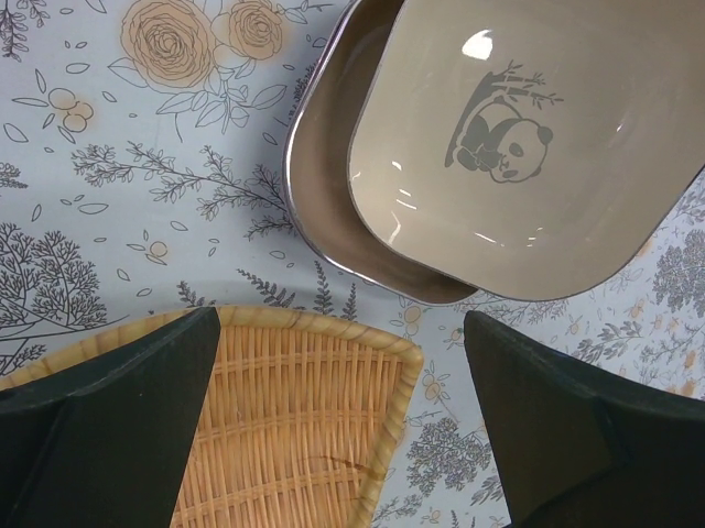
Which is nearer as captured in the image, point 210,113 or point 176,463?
point 176,463

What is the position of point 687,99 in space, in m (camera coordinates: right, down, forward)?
(0.143, -0.070, 0.178)

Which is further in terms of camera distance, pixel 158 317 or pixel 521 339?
pixel 158 317

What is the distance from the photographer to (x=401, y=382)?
0.761ft

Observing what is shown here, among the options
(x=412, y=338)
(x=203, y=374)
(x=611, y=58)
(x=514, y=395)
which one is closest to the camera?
(x=514, y=395)

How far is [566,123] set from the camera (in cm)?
20.1

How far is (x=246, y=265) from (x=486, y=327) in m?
0.134

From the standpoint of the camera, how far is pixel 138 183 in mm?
194

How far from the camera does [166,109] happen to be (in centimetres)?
19.4

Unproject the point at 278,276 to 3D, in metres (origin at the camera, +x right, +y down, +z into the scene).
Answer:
(-0.035, 0.005, 0.232)

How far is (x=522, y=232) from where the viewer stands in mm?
217

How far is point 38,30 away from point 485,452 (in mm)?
371

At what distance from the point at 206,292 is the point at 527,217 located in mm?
164

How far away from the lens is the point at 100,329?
7.73 inches

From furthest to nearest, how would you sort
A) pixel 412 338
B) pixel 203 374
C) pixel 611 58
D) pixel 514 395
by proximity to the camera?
pixel 412 338 > pixel 611 58 > pixel 203 374 > pixel 514 395

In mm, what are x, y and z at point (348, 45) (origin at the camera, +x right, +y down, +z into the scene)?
(2, -95, 182)

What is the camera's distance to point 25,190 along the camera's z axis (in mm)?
175

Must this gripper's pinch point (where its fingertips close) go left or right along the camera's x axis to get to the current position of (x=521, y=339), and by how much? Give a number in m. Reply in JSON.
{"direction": "right", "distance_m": 0.048}

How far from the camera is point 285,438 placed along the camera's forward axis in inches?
9.34

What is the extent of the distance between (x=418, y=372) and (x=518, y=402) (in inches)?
5.04

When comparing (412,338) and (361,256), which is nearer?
(361,256)

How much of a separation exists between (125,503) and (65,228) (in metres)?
0.138

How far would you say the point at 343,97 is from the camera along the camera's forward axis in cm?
19.0

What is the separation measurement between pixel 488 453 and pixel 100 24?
1.195 ft

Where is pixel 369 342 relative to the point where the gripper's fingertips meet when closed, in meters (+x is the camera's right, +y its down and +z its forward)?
(0.014, 0.020, 0.072)

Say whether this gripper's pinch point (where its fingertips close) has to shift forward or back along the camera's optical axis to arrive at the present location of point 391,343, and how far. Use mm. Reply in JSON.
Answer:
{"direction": "forward", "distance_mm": 73}

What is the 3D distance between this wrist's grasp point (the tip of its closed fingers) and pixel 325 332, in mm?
67
